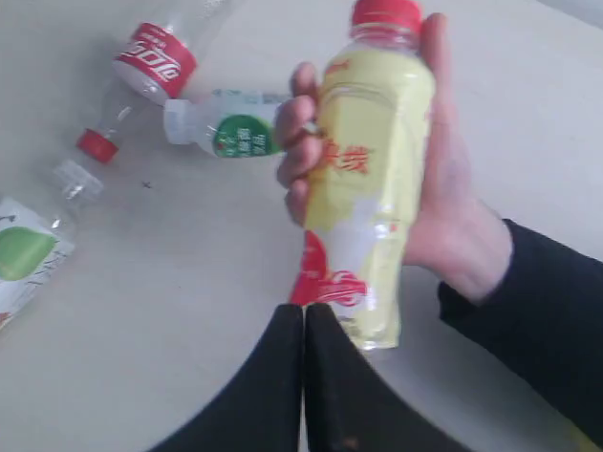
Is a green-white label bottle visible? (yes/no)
Yes
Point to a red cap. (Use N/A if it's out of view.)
(386, 12)
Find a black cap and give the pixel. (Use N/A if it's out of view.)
N/A
